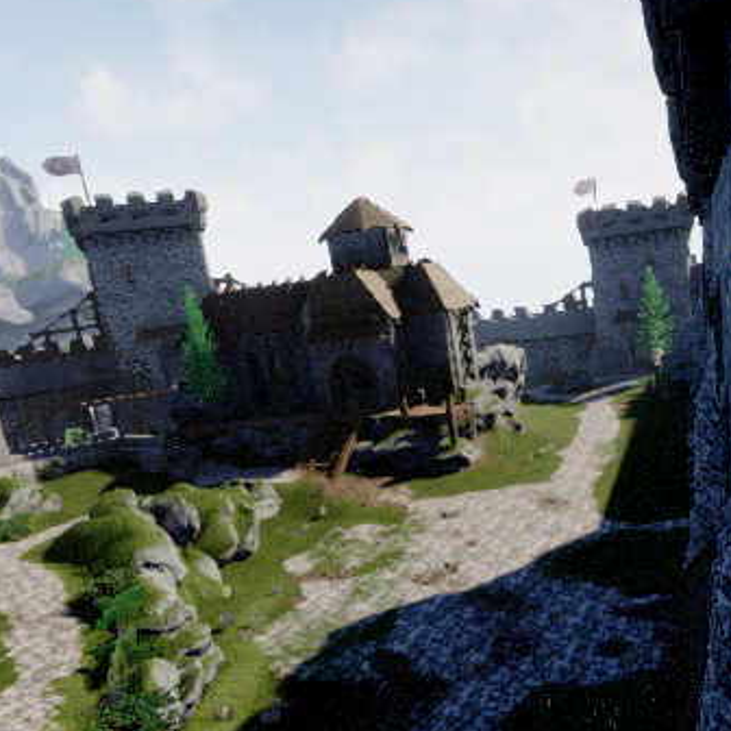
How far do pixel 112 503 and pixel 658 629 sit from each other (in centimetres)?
2550

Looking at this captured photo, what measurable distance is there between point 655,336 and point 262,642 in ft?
172

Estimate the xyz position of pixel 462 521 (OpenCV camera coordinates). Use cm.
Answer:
(493, 796, 3418)

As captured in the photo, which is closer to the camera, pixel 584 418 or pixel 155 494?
pixel 155 494

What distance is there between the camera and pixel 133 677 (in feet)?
64.5

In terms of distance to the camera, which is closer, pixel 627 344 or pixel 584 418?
pixel 584 418

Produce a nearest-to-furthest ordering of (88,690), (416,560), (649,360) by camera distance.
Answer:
(88,690) < (416,560) < (649,360)

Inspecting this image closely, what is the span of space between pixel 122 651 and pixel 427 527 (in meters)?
16.3

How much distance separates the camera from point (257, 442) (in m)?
46.8

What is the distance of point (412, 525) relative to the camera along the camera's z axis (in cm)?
3494

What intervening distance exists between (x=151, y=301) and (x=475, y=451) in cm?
3933

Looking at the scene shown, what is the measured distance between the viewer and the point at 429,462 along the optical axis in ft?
137

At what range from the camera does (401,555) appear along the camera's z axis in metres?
31.1

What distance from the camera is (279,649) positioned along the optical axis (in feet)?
79.6

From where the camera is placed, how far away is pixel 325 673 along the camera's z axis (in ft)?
72.9

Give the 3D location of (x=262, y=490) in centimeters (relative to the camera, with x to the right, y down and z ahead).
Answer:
(-552, 715, 3934)

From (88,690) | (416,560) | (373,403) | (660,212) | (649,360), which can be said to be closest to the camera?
(88,690)

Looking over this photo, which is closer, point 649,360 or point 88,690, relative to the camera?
point 88,690

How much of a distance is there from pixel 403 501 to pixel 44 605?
18.7 m

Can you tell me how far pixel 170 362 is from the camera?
79.1 meters

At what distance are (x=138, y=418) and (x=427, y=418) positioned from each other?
36430 mm

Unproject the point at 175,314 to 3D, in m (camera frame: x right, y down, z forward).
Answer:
(-17.36, -4.14, 71.35)

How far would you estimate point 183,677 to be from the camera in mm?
20400
